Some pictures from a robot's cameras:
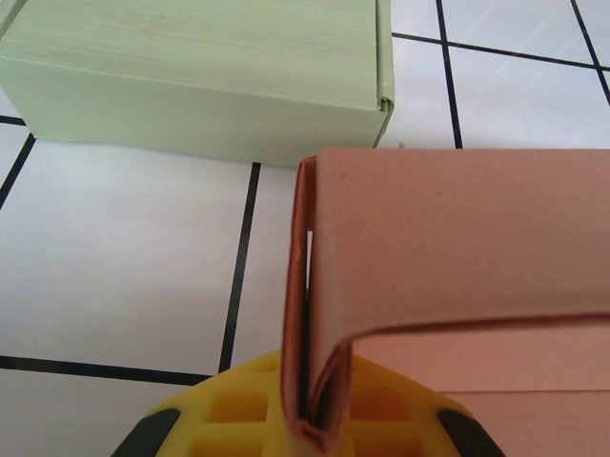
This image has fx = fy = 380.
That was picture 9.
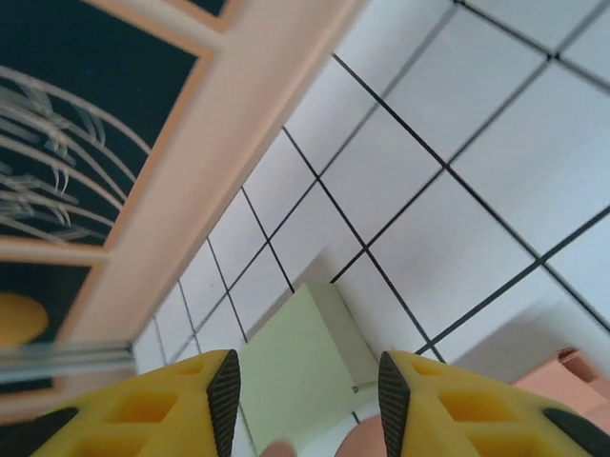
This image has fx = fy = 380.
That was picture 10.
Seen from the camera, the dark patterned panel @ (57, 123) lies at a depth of 15.2 in.
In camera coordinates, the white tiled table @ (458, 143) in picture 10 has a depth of 11.7 in.
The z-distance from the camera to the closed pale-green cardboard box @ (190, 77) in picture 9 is 5.4 in.
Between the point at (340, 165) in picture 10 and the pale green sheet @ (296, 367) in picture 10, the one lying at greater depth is the point at (340, 165) in picture 10.
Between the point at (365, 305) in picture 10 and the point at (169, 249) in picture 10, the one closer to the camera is the point at (365, 305) in picture 10.
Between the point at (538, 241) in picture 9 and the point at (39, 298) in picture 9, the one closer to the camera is the point at (538, 241) in picture 9.
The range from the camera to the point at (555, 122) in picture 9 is 8.2 in.
